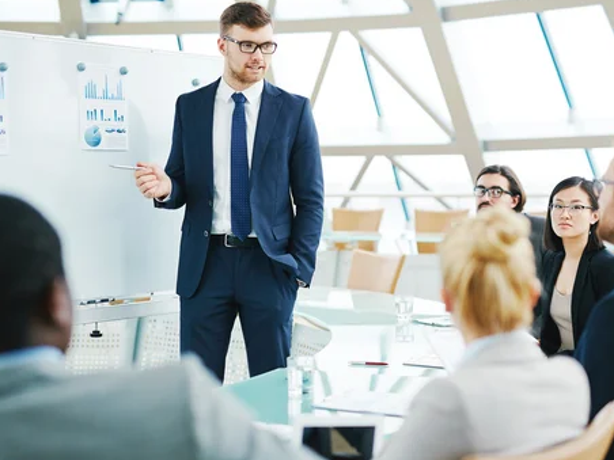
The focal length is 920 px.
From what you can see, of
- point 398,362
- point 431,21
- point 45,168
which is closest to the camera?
point 398,362

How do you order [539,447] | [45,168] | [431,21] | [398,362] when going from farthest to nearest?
[431,21] > [45,168] > [398,362] > [539,447]

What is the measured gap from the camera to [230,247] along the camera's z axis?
3.39 m

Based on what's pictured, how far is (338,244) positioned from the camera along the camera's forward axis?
8.18m

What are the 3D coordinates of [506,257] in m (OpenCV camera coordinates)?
(0.39, 0.05, 1.79)

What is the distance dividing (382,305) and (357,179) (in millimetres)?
8480

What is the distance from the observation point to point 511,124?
11.1 meters

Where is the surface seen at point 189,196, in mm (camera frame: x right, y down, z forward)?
(-445, -129, 3508)

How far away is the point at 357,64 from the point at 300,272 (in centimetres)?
973

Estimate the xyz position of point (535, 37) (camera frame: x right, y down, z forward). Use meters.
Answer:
(2.82, -2.38, 11.32)

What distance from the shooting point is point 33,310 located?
1118 mm

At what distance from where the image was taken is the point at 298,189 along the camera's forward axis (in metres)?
3.50

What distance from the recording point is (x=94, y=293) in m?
3.94

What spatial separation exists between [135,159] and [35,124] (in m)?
0.46

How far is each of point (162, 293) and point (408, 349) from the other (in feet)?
4.56

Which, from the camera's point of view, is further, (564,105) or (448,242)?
(564,105)

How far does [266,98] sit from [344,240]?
15.2 ft

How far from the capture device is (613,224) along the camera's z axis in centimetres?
237

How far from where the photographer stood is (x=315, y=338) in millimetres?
4279

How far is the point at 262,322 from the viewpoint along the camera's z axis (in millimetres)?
3400

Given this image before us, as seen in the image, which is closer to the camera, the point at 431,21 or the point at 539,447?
the point at 539,447

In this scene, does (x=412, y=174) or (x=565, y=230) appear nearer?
(x=565, y=230)

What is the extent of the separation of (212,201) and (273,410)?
44.0 inches
